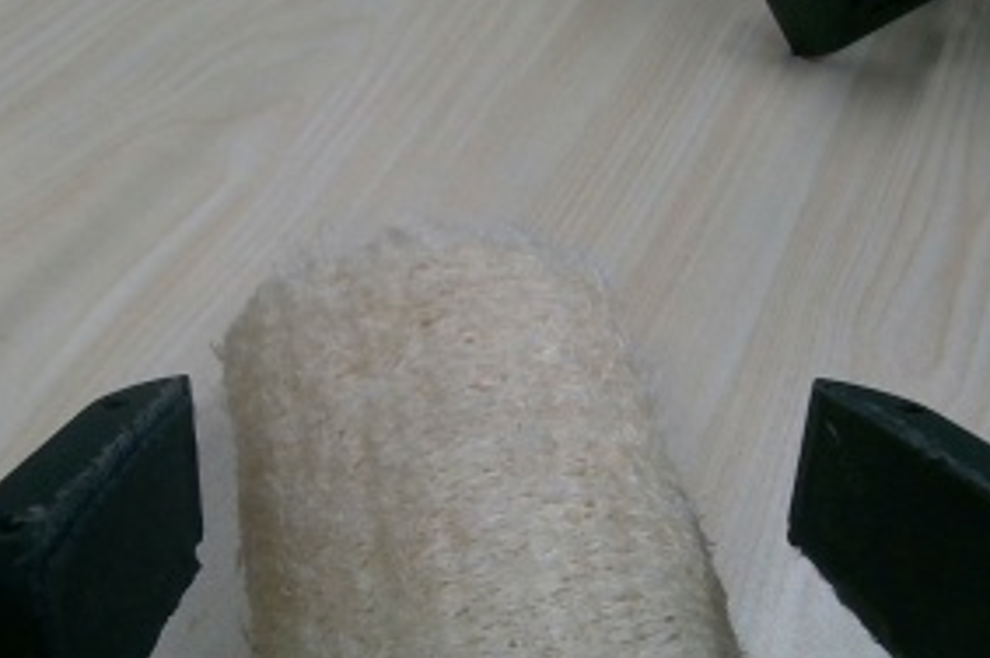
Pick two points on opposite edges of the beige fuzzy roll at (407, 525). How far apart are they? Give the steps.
Real size ≈ 5.4 cm
Endpoints: (243, 540), (682, 501)
Size in the image = √((682 − 243)² + (540 − 501)²) = 441 px
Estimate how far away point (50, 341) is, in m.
0.157
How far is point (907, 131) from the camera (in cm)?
20.6
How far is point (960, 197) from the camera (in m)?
0.194
